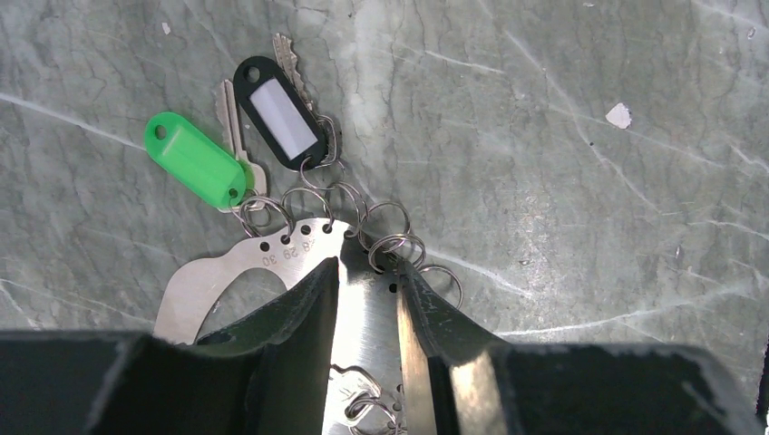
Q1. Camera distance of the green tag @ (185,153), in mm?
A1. roughly 156 millimeters

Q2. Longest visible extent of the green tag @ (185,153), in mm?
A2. roughly 47 millimeters

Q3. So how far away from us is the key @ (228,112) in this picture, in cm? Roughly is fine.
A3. roughly 16 centimeters

